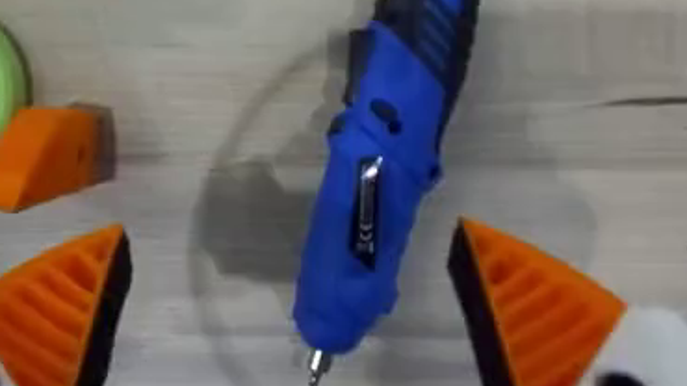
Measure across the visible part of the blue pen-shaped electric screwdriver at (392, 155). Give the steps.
Real size ~ 5.2 cm
Endpoints: (328, 140), (438, 166)
Size in pixels = sqrt((438 - 328)**2 + (166 - 140)**2) = 113 px
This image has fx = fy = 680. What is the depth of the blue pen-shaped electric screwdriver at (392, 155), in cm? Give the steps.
Distance = focal length * real size / size in pixels = 680 * 5.2 / 113 = 31.3 cm
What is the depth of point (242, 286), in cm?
35.6
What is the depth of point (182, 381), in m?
0.367
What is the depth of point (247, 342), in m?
0.361
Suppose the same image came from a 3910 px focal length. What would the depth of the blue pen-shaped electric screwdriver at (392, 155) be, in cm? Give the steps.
Distance = focal length * real size / size in pixels = 3910 * 5.2 / 113 = 179.9 cm
